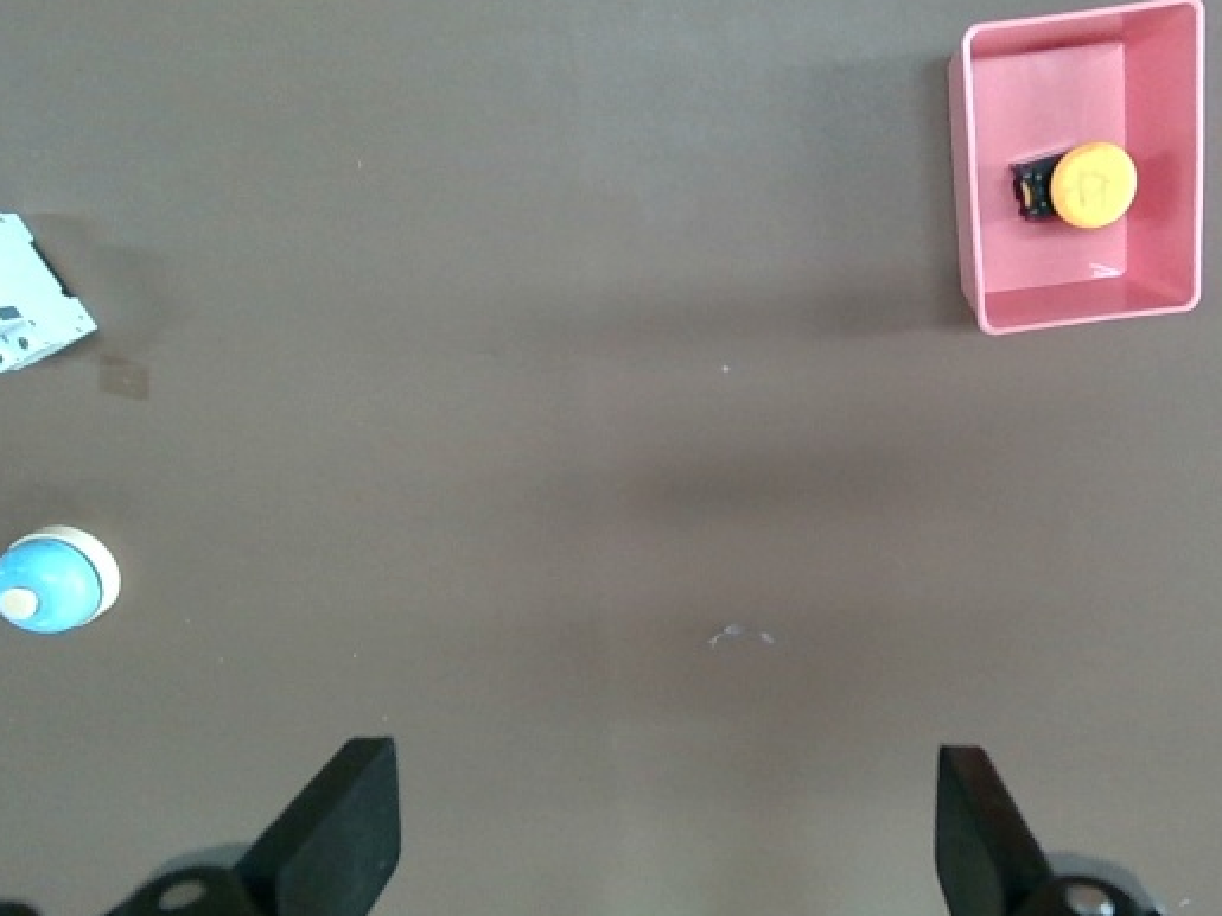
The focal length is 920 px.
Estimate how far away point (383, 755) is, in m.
0.142
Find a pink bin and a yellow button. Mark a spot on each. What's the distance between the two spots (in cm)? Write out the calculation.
Pink bin: at (1049, 84), depth ≈ 48.2 cm
Yellow button: at (1097, 174), depth ≈ 42.0 cm
Offset across the image ≈ 6.5 cm
Depth offset = 48.2 - 42.0 = 6.2 cm
Total distance = √(offset across the image² + depth offset²) = √(6.5² + 6.2²) = 9.0 cm
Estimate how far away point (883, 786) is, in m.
0.609
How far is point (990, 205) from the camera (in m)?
0.501
